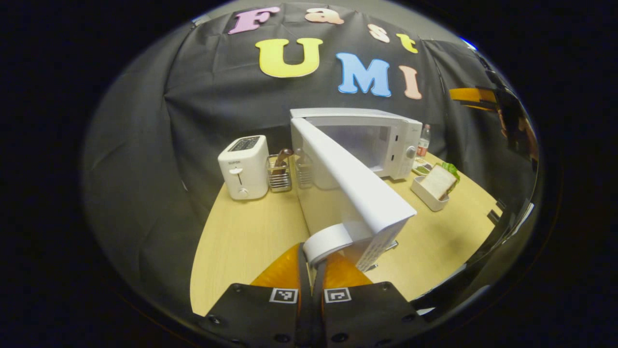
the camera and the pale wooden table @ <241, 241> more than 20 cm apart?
Yes.

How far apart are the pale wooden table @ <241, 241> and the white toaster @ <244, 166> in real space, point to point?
I get 23 cm.

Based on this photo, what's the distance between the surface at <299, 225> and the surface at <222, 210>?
Around 25 cm.

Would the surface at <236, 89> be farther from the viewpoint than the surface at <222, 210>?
Yes.

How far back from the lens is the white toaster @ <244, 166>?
Roughly 41 cm from the viewpoint.

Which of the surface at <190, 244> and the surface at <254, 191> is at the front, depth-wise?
The nearer one is the surface at <254, 191>.

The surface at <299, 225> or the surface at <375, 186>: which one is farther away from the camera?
It would be the surface at <299, 225>.

